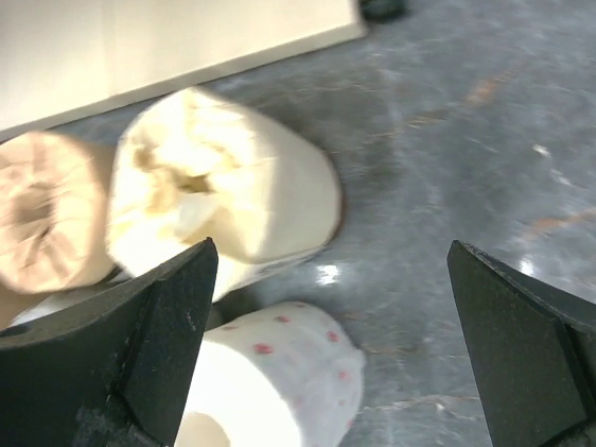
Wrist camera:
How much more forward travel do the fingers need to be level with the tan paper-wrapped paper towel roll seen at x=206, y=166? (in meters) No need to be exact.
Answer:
~0.07 meters.
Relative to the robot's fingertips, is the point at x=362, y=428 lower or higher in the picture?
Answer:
Lower.
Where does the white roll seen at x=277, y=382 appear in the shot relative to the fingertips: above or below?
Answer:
Below.
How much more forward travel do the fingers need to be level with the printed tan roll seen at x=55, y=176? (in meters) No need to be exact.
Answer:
~0.10 meters.
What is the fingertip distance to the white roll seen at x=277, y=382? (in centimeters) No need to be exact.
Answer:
~10 centimeters.
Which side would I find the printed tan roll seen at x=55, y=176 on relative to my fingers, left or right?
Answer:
Left.
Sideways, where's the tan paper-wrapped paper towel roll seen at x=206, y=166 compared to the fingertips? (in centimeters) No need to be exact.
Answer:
7 centimeters left.
